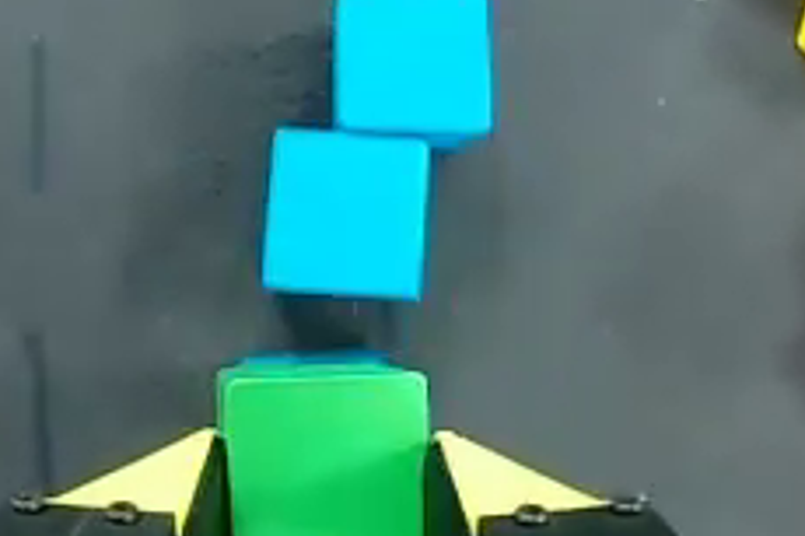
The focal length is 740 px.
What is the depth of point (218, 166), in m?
0.17
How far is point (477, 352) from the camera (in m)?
0.17
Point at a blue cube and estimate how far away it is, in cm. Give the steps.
Pixel: (348, 197)
Edge pixels: (341, 297), (350, 136)
Span in the image = √((350 − 341)² + (297 − 136)²) = 161 px
True span ≈ 3.0 cm
Distance from the camera = focal length × true span ÷ span in the image = 740 × 3.0 ÷ 161 = 13.8 cm
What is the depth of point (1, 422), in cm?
15.9
